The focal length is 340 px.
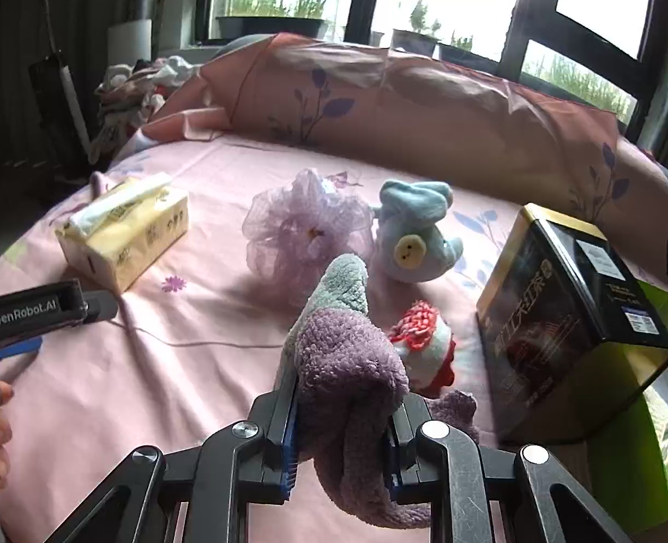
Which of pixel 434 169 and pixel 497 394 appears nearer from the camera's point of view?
pixel 497 394

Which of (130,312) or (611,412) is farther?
(130,312)

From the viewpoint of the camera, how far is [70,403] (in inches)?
6.91

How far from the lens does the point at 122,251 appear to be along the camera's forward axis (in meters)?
0.248

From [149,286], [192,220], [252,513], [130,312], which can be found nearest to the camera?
[252,513]

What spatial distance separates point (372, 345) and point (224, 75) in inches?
26.17

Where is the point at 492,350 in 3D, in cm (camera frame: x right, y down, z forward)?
(13.1, 6.5, 25.3)

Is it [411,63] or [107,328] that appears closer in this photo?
[107,328]

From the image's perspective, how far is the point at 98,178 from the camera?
38.0 cm

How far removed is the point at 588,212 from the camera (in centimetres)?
51.7

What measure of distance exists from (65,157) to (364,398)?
1479mm

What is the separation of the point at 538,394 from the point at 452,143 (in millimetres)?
490

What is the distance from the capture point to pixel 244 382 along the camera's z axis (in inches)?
8.77

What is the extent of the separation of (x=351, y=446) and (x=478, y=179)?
575 millimetres

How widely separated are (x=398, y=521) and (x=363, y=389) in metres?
0.055

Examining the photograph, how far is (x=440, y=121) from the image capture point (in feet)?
1.767

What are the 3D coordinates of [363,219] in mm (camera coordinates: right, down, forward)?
(26, -46, 291)

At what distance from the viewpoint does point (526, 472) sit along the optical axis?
0.188 ft

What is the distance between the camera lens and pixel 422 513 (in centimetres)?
9.4

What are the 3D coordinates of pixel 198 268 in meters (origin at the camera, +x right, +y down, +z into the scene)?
(-0.131, -0.003, 0.309)

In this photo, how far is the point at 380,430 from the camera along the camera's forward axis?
0.087m

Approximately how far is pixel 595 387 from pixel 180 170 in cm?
53.3

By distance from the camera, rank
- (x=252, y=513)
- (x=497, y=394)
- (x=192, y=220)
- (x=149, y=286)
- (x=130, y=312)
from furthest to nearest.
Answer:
(x=192, y=220)
(x=149, y=286)
(x=130, y=312)
(x=497, y=394)
(x=252, y=513)
